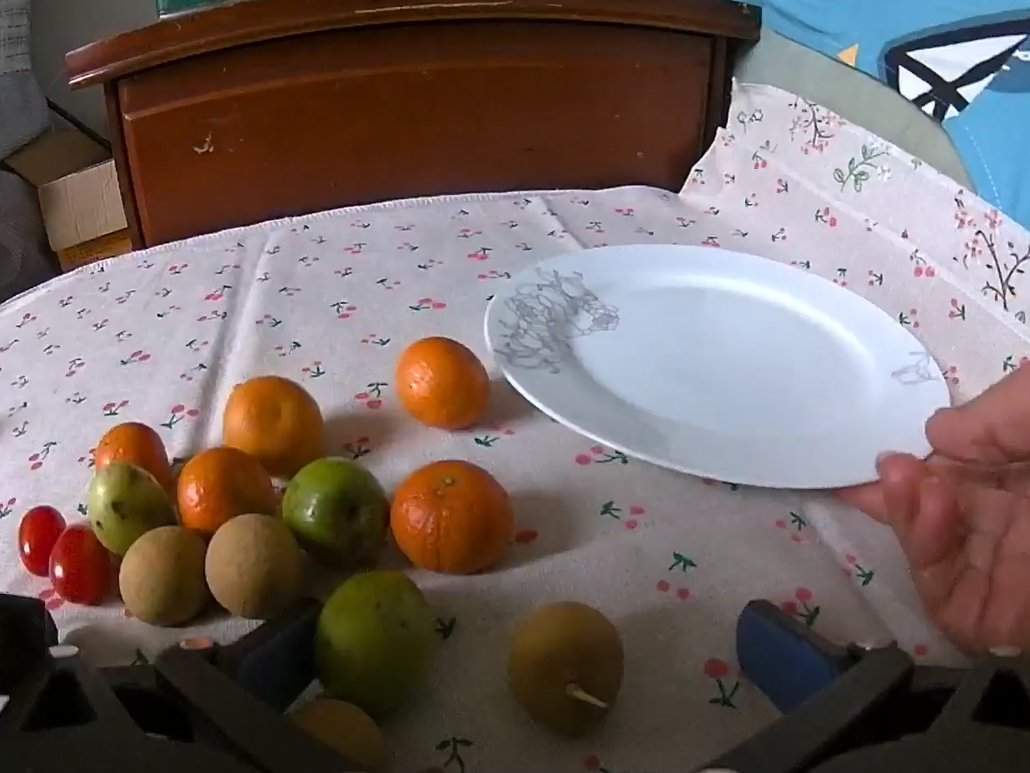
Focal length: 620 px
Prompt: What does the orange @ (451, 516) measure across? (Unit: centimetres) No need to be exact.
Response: 3 cm

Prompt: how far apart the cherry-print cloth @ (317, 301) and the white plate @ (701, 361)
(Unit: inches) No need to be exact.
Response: 8 in

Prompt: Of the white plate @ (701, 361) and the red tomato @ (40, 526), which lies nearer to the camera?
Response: The red tomato

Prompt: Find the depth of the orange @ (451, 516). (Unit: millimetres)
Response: 159 mm

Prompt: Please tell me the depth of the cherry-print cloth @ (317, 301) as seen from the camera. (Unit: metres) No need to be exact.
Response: 0.30 m

